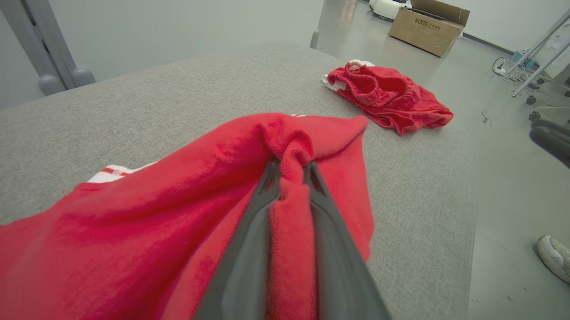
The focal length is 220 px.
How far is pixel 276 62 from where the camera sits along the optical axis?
42.2 centimetres

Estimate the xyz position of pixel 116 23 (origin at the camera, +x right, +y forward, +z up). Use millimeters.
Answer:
(-407, 510, 314)

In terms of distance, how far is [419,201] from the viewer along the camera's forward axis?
0.249 metres

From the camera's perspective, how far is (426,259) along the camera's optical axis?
20.2 cm

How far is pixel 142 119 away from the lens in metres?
0.231

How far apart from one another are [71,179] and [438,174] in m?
0.400

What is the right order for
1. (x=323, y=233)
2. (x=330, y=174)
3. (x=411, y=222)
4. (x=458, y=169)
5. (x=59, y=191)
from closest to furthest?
1. (x=323, y=233)
2. (x=330, y=174)
3. (x=59, y=191)
4. (x=411, y=222)
5. (x=458, y=169)

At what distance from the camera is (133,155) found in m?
0.195

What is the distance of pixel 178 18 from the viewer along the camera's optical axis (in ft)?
2.012

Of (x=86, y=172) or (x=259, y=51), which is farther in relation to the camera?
(x=259, y=51)

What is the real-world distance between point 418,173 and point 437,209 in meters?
0.050

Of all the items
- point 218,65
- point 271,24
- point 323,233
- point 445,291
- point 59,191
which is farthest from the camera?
point 271,24

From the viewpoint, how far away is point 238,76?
347 millimetres

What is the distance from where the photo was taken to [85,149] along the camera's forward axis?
190mm

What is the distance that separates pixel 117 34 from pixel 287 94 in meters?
0.504

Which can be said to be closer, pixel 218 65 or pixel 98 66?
pixel 218 65

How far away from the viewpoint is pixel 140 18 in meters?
0.539

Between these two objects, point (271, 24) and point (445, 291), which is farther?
point (271, 24)

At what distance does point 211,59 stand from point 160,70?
3.48 inches

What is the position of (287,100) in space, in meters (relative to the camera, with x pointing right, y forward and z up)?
(0.004, 0.322, 0.077)

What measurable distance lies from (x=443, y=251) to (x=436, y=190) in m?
0.082

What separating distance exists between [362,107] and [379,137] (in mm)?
57

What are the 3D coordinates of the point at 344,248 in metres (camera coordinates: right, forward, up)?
(0.018, 0.065, -0.029)
